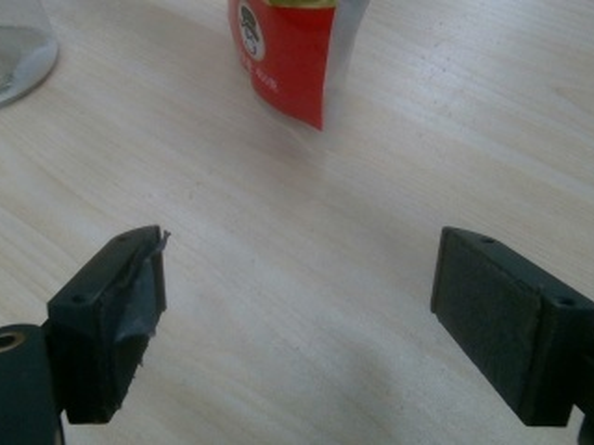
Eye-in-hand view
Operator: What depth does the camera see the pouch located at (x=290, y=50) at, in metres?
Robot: ~0.142 m
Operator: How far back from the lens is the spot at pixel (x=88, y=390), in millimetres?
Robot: ~62 mm
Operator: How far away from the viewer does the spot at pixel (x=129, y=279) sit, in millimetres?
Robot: ~70 mm
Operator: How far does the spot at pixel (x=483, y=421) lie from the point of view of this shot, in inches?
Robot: ~4.8 in
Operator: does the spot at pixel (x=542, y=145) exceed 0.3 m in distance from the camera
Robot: No
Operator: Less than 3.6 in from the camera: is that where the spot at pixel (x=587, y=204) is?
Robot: No
